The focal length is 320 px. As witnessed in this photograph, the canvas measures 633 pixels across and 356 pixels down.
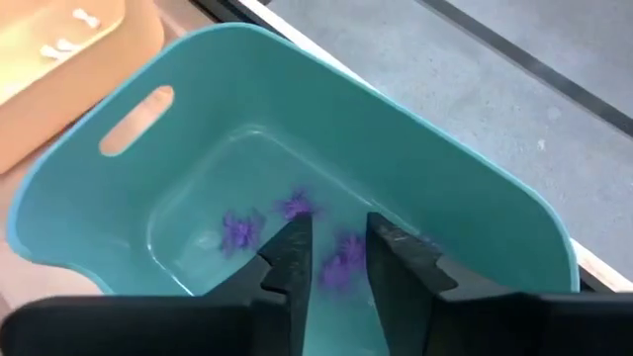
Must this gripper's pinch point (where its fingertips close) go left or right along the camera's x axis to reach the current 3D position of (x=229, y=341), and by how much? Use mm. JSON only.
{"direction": "left", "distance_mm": 20}

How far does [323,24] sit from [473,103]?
70.6 centimetres

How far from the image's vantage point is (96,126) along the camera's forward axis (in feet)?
0.487

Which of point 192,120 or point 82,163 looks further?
point 192,120

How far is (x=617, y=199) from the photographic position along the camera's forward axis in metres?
1.065

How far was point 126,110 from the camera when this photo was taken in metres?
0.156

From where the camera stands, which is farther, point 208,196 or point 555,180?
point 555,180

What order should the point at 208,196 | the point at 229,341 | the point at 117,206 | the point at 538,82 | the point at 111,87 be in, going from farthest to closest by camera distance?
1. the point at 538,82
2. the point at 111,87
3. the point at 208,196
4. the point at 117,206
5. the point at 229,341

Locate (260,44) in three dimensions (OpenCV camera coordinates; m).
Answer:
(-0.027, -0.068, 0.166)

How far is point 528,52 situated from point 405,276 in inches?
62.55

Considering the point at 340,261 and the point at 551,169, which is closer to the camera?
the point at 340,261

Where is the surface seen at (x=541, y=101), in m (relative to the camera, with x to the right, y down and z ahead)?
(0.873, -0.284, 1.215)

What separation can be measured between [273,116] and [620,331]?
0.196 meters

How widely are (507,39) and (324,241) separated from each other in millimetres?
1521

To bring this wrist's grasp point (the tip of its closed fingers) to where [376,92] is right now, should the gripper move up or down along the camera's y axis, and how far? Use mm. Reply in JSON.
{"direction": "up", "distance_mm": 56}

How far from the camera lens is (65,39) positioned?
0.261 meters

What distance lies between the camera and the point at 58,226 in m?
0.144

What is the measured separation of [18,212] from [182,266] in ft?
0.281

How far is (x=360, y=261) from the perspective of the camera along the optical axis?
0.624 ft

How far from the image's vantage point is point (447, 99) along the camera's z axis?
1232mm

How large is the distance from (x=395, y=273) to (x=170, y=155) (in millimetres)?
160

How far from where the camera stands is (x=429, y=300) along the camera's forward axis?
0.203 feet

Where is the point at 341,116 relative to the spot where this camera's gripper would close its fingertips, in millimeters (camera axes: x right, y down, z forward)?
(4, -50, 61)

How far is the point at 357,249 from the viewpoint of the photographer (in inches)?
7.60

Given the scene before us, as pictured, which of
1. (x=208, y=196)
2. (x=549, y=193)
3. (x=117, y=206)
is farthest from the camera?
(x=549, y=193)

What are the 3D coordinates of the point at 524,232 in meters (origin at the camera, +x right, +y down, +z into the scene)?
(0.087, 0.024, 0.130)

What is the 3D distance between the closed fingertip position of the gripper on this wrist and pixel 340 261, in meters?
0.088
